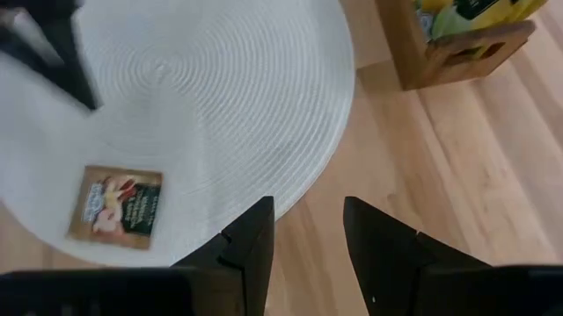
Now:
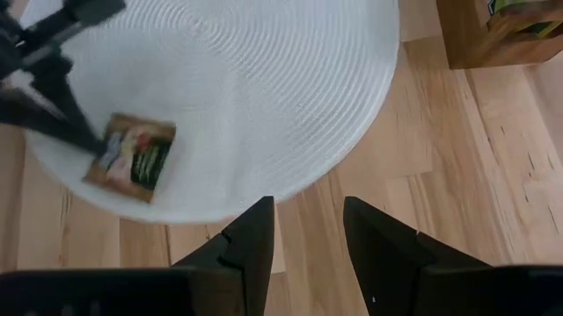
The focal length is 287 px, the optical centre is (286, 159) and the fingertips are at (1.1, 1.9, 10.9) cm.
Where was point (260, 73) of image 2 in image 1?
[227, 109]
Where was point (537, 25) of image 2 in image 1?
[470, 50]
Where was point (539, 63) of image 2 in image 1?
[482, 77]
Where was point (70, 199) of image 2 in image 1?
[53, 255]
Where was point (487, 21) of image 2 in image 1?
[425, 51]
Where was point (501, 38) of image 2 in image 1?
[441, 62]
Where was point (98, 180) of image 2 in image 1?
[85, 235]
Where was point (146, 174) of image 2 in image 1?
[139, 223]
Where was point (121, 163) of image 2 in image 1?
[109, 215]
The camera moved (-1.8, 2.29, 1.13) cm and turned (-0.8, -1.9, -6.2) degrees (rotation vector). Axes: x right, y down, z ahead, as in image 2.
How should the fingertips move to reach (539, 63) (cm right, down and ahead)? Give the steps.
Same point in image 1: (482, 77)
Lens distortion: small
With the camera's turn undone = (482, 77) rotated by (0.8, 1.9, 6.2) degrees = (505, 93)
Disparity in x = 505 - 539 = -34 px
Pixels from centre = 505 - 286 = 219 px
Depth = (focal length * move right - pixels from centre * move ahead) / disparity = (287 * (-1.8) - 219 * 1.13) / (-34) = (-516.6 - 247.47) / (-34) = -764.07 / (-34) = 22.5 cm
Right of the camera ≈ 20.1 cm
Down from the camera ≈ -7.6 cm
From the fingertips = (right, down, depth) - fingertips = (20.1, -7.6, 22.5) - (1.1, 1.9, 10.9) = (19.0, -9.5, 11.6) cm
Between the fingers? no
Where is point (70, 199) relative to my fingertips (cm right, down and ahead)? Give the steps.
Same point in image 1: (53, 255)
Lens distortion: small
With the camera's turn undone = (53, 255) rotated by (0.8, 1.9, 6.2) degrees = (61, 224)
Disparity in y = 224 - 199 = 25 px
Pixels from centre = 224 - 159 = 65 px
Depth = (focal length * move down - pixels from centre * move ahead) / disparity = (287 * 2.29 - 65 * 1.13) / 25 = (657.23 - 73.45) / 25 = 583.78 / 25 = 23.4 cm
Right of the camera ≈ -17.8 cm
Down from the camera ≈ 3.4 cm
From the fingertips = (right, down, depth) - fingertips = (-17.8, 3.4, 23.4) - (1.1, 1.9, 10.9) = (-18.9, 1.5, 12.5) cm
Between the fingers? no
